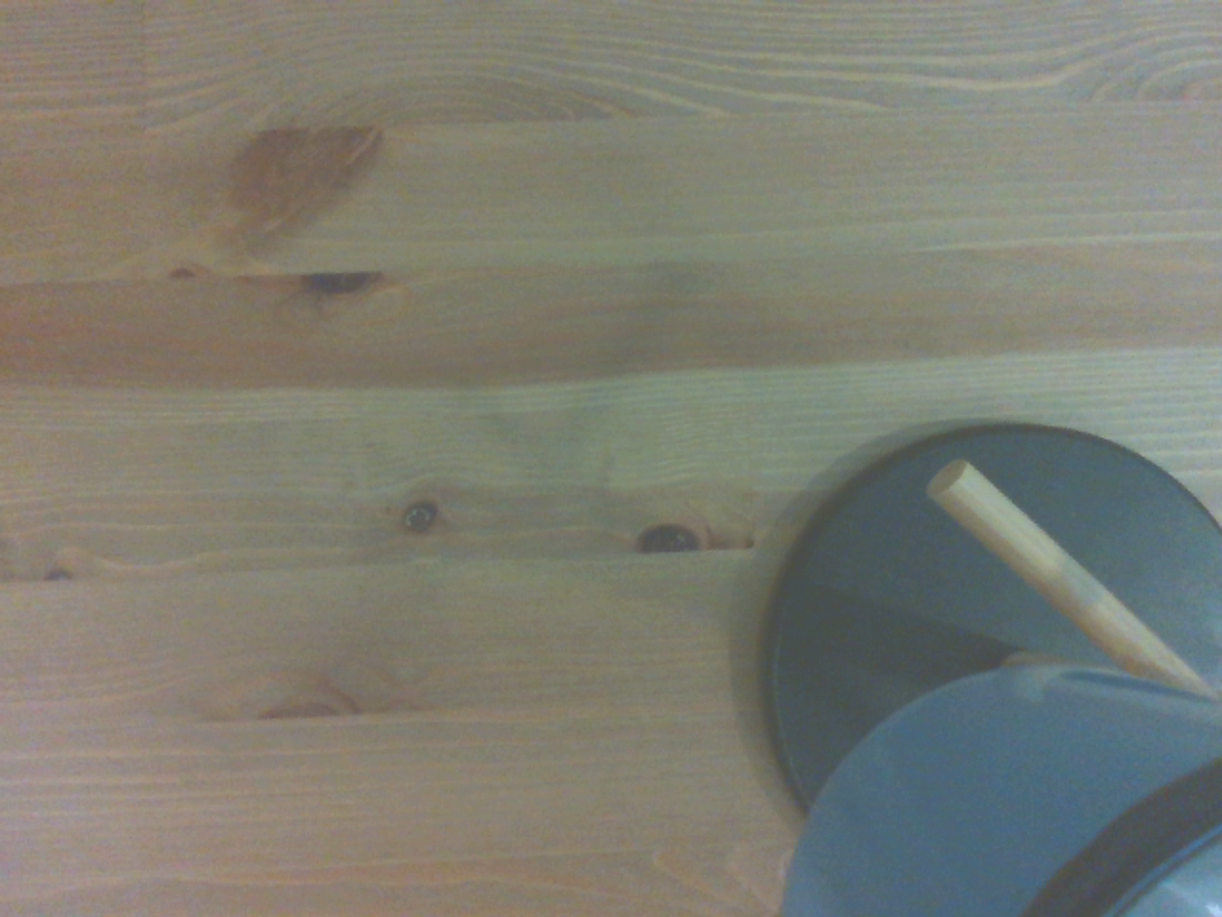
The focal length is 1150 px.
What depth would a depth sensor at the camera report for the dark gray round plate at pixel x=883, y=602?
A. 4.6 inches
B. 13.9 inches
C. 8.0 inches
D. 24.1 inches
B
